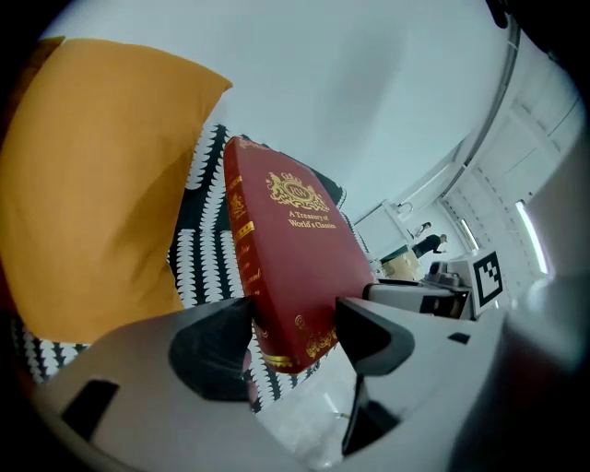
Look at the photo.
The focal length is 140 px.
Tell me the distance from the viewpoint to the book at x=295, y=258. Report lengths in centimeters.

10.1

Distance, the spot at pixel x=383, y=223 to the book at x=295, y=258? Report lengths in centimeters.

145.9

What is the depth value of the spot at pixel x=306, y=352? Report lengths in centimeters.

6.7

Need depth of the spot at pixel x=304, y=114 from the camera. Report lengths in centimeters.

33.1

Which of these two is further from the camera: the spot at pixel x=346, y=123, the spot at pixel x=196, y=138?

spot at pixel x=346, y=123

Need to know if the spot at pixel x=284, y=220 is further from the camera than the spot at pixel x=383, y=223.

no

